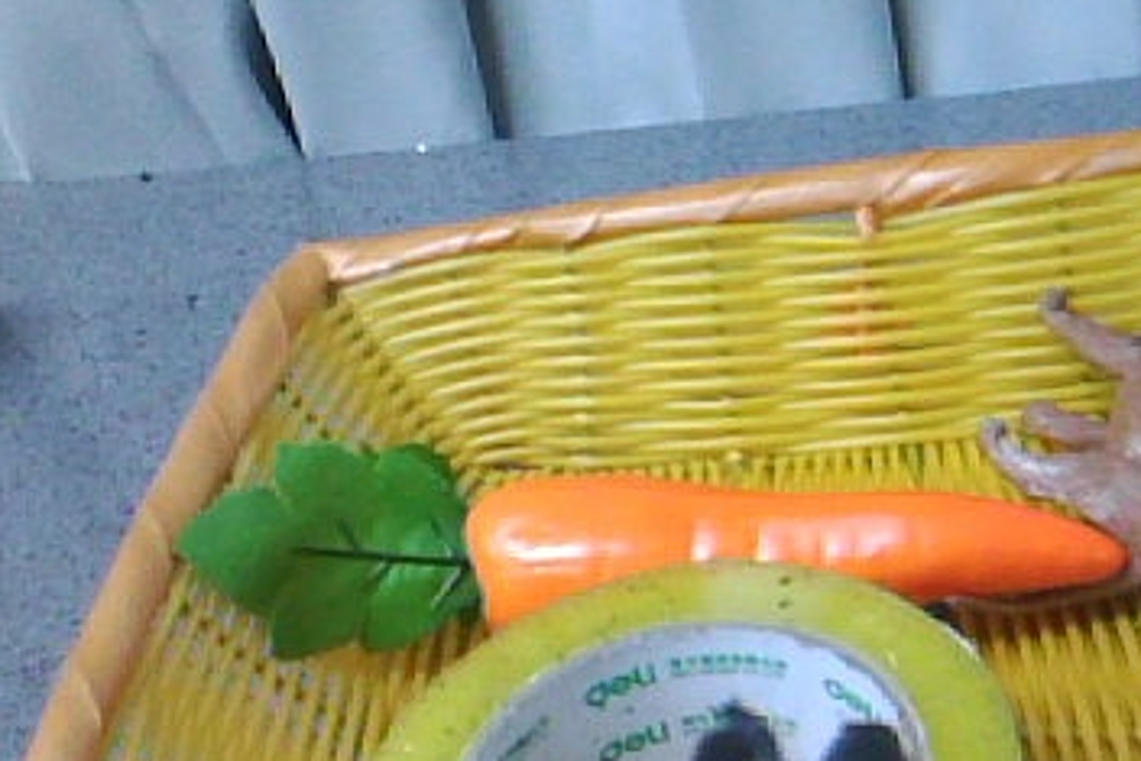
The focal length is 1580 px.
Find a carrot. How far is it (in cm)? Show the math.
Position in the image: (549, 539)
Endpoints: (469, 554), (1074, 518)
Size in pixels = sqrt((1074 - 469)^2 + (554 - 518)^2) = 606 px
Physical size ≈ 13.2 cm
Distance = focal length * physical size / size in pixels = 1580 * 13.2 / 606 = 34.4 cm
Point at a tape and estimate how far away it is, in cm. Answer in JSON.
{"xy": [549, 746], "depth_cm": 29.2}
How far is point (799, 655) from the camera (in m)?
0.290
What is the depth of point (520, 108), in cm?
62.8
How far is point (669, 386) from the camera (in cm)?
41.6
